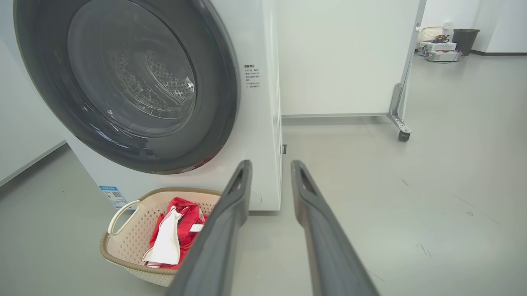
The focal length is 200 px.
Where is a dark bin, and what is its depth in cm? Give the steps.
Pixel: (465, 39)
Edge pixels: (453, 34), (473, 43)
Apparent span = sqrt((473 - 453)^2 + (43 - 34)^2) = 22 px
Actual span: about 28.3 cm
Depth = focal length * actual span / apparent span = 200 * 28.3 / 22 = 257.3 cm
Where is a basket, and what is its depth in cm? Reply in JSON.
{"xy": [128, 230], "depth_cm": 52.6}
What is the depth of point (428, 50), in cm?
252.7
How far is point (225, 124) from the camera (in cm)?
42.5
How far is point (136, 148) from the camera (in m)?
0.512
